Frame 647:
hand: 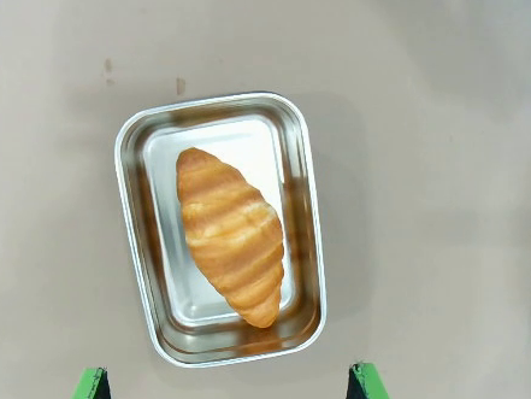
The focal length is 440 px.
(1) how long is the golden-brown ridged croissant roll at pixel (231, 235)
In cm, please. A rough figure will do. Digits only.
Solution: 13
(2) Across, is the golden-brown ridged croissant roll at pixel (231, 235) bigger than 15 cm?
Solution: Nope.
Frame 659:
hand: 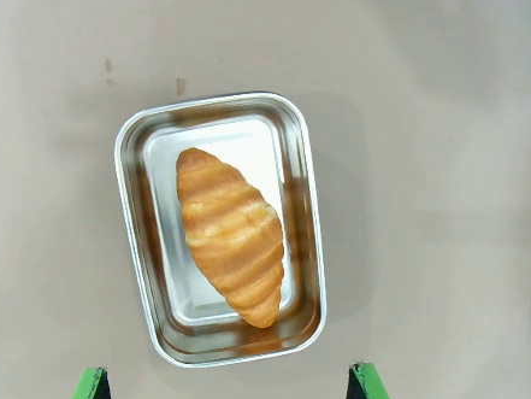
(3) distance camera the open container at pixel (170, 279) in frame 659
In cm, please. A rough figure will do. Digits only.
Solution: 35
